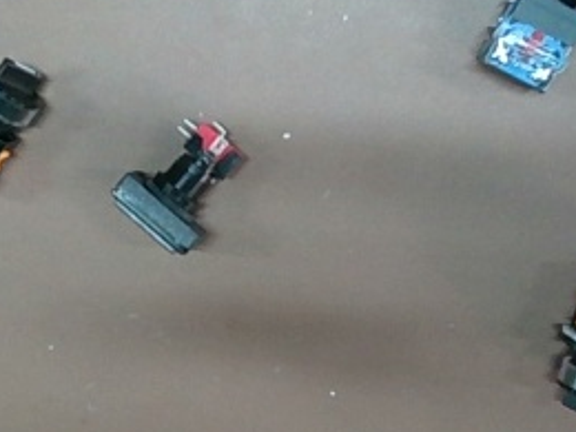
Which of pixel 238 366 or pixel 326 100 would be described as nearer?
pixel 326 100

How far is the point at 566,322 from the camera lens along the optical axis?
46.3cm

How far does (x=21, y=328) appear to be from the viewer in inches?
19.04

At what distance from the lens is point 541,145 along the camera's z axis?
44.6cm

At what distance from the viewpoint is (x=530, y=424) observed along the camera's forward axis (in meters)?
0.48

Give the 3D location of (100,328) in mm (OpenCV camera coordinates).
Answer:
(-107, 65, 481)

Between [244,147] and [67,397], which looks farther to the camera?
[67,397]

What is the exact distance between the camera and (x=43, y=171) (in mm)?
464

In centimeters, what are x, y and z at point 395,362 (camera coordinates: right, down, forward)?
(5.8, 8.1, 47.4)

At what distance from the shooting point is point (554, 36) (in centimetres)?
41.2

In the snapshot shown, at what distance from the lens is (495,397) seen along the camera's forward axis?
47.5 centimetres

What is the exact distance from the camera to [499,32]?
0.42 metres

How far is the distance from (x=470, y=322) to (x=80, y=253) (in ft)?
0.71

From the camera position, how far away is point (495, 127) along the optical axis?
446mm

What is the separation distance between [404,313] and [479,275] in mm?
44

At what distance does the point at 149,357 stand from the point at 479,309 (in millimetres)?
184

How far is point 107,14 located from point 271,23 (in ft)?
0.28

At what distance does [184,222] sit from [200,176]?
25 mm

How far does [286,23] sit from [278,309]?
0.499 feet

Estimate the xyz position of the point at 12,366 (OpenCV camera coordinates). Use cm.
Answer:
(-16.2, 8.9, 48.9)
